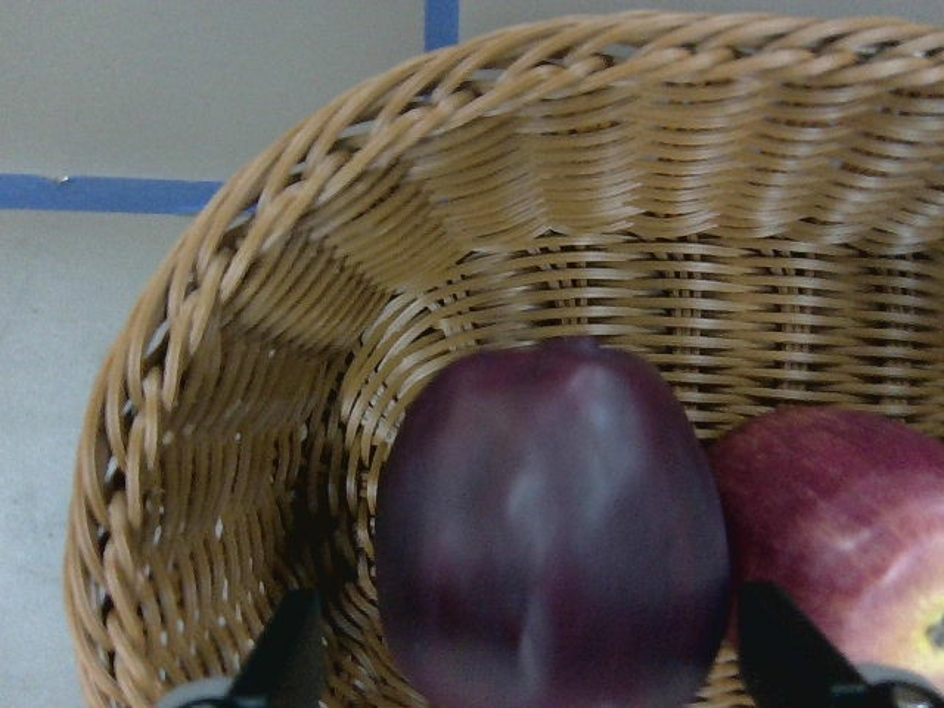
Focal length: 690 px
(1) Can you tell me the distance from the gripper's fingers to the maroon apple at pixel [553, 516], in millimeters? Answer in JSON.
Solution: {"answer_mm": 35}
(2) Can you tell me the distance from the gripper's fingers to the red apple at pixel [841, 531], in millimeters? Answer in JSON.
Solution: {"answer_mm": 71}
